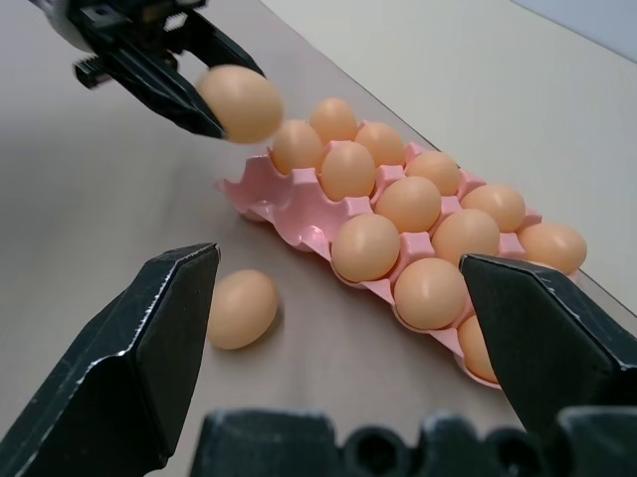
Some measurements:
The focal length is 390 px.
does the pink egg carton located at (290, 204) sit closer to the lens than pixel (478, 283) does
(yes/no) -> no
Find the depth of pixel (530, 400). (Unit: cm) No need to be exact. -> ~7 centimeters
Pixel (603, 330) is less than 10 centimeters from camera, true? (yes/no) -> yes
